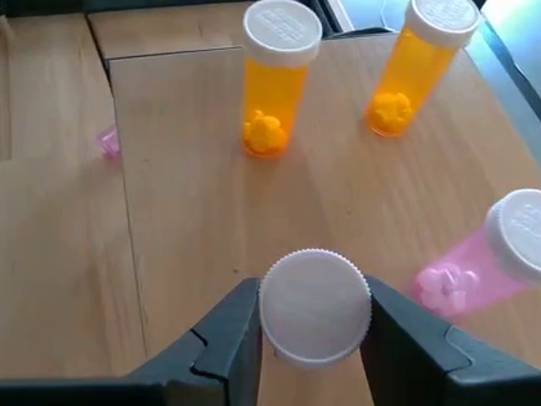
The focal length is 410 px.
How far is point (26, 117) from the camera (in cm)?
35.1
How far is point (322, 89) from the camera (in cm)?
20.7
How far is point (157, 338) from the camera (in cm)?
14.4
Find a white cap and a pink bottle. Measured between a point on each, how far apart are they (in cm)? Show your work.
White cap: pixel (314, 294), depth ≈ 9.0 cm
Pink bottle: pixel (527, 249), depth ≈ 10.7 cm
Difference across the image ≈ 6.0 cm
Depth difference = 10.7 - 9.0 = 1.7 cm
Straight-line distance = sqrt(difference across the image^2 + depth difference^2) = sqrt(6.0^2 + 1.7^2) = 6.2 cm
